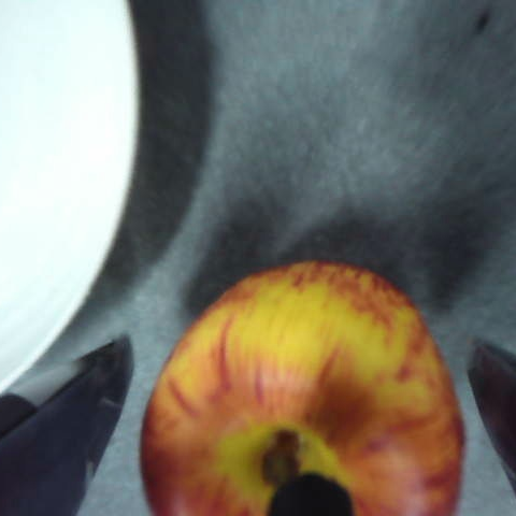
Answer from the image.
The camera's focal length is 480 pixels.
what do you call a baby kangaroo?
a joey
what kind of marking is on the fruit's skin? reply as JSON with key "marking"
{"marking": "reddish streaks"}
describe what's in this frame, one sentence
A red and yellow apple sits between dark gripper fingers on a grey surface, with part of a round white object at the upper left.
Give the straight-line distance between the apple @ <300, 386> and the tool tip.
It measures 0.046 metres.
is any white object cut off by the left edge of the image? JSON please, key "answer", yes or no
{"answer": "yes"}
